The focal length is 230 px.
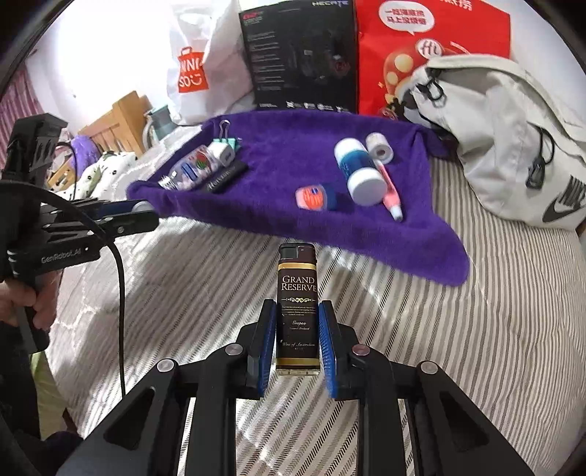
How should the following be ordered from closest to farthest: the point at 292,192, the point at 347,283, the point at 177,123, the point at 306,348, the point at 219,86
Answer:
the point at 306,348
the point at 347,283
the point at 292,192
the point at 219,86
the point at 177,123

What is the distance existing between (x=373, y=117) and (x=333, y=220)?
0.204m

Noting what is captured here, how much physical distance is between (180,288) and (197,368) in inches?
5.30

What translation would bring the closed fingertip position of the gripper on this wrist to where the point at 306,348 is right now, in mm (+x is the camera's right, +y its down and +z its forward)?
(3, 14, -21)

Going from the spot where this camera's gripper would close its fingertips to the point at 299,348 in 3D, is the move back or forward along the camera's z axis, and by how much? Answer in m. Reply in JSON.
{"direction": "back", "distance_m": 0.022}

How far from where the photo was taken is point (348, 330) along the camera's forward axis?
0.315ft

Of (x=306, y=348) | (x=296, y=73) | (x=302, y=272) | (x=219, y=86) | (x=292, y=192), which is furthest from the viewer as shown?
(x=219, y=86)

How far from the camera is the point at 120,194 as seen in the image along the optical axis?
0.316m

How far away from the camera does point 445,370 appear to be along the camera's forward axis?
0.118m

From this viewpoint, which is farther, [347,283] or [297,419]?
[347,283]

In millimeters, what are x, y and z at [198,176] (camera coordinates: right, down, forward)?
(-125, -92, 255)

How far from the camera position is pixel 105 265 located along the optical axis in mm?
216

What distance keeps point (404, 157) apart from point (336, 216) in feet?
0.547

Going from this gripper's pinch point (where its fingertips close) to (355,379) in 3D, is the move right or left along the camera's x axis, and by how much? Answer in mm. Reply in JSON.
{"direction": "right", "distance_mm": 19}

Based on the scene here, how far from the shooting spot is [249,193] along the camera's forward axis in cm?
24.1

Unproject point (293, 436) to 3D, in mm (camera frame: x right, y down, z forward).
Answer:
(-3, 120, 109)

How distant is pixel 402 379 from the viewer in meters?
0.066

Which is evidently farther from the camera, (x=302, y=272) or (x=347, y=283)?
(x=347, y=283)

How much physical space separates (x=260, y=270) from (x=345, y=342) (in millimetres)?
114

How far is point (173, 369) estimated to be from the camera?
62 mm

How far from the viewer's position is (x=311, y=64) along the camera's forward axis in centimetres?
28.2

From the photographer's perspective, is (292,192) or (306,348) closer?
(306,348)

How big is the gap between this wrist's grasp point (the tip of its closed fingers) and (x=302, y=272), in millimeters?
24

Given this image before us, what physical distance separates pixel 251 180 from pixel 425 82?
246 mm

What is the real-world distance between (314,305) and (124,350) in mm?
187

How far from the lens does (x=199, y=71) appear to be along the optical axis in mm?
289

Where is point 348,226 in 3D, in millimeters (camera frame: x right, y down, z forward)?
(37, -17, 161)
